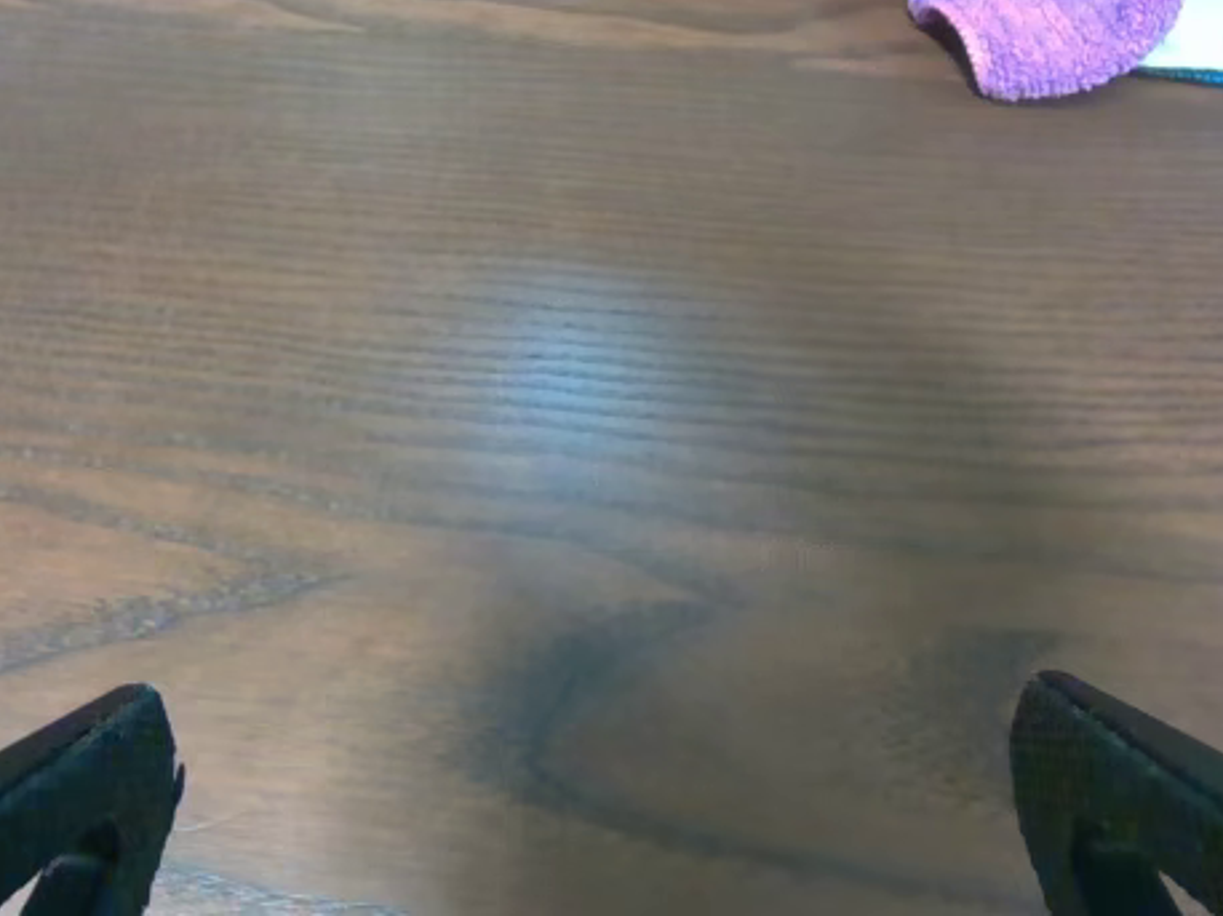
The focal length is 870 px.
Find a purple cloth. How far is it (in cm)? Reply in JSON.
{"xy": [1058, 20], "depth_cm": 25.9}
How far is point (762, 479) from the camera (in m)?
0.207
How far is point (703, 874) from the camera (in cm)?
16.7
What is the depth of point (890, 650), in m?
0.189
